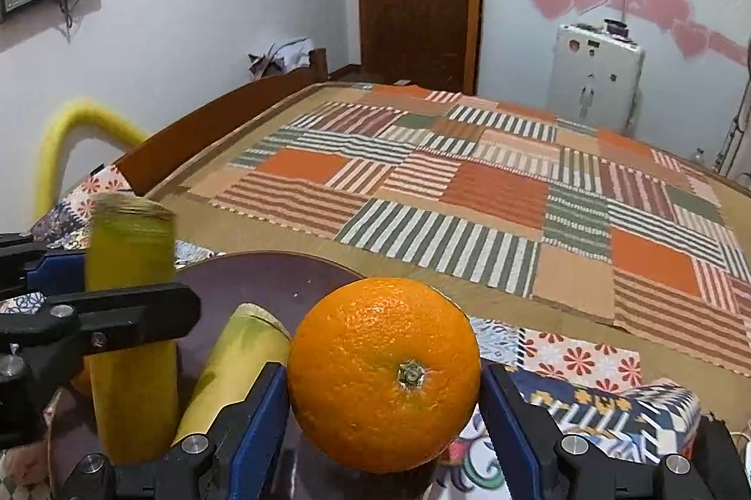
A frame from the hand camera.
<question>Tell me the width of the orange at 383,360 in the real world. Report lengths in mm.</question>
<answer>57 millimetres.</answer>
